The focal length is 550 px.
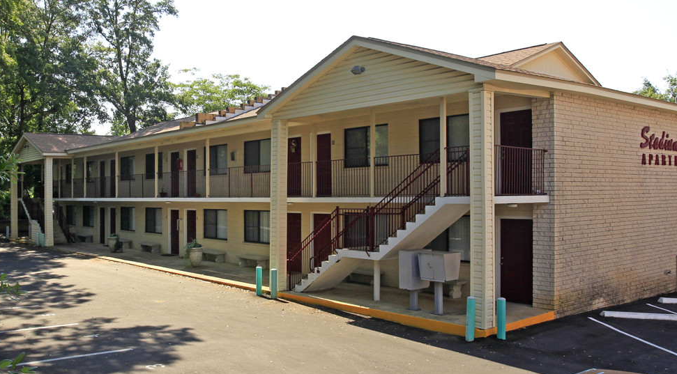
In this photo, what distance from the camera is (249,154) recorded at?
21326 millimetres

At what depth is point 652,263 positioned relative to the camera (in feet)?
47.9

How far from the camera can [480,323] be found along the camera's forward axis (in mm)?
10889

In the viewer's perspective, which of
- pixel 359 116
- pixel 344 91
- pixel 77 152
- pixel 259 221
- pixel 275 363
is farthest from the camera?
pixel 77 152

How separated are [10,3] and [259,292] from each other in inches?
628

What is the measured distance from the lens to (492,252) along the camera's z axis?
36.4 ft

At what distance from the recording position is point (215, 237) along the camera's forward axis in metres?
23.3

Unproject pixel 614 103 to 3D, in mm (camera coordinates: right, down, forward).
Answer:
(6887, -2090, 13551)

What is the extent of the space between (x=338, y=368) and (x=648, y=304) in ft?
30.5

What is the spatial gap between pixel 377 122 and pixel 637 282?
820 cm

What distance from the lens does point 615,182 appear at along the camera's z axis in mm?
13529

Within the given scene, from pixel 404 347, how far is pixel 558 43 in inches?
428

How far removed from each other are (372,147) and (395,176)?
1.27m

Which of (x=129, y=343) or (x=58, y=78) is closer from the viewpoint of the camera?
(x=129, y=343)

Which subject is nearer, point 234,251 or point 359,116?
point 359,116

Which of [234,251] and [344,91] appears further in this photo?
[234,251]

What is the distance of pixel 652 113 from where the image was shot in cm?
1470

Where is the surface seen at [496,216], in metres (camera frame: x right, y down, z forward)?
(3.92, 0.72, 13.55)

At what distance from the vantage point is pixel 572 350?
984 cm

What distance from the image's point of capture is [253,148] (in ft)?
69.3

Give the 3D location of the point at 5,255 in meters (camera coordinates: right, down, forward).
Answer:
(-15.23, 3.12, 25.29)

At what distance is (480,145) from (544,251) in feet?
10.1

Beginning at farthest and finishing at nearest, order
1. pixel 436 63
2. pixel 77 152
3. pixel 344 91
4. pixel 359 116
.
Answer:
pixel 77 152 → pixel 359 116 → pixel 344 91 → pixel 436 63
